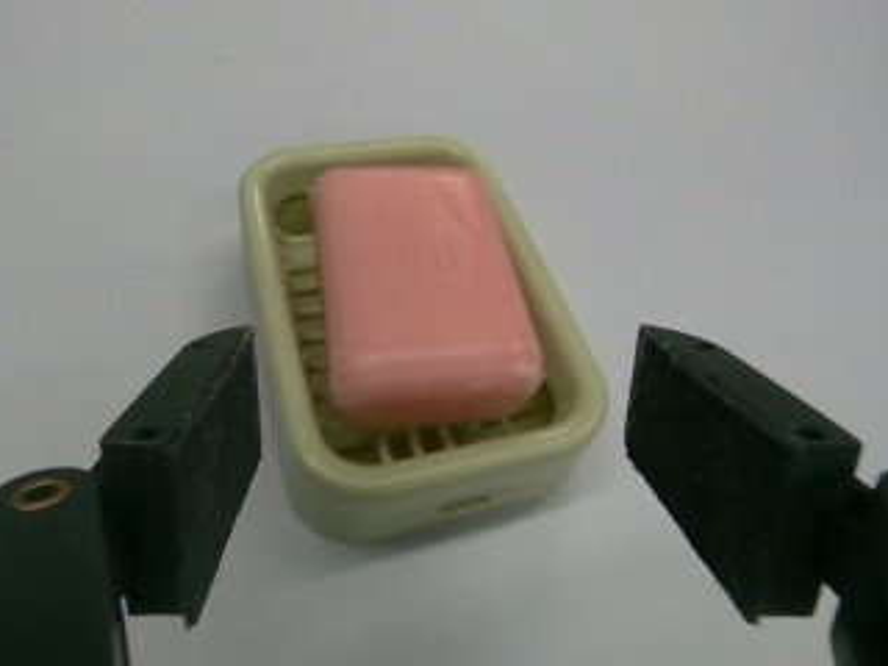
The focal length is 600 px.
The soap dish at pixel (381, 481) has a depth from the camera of 5.5 in.
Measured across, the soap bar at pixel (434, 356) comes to 2.0 in.
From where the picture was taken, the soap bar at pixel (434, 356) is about 5.8 in away.
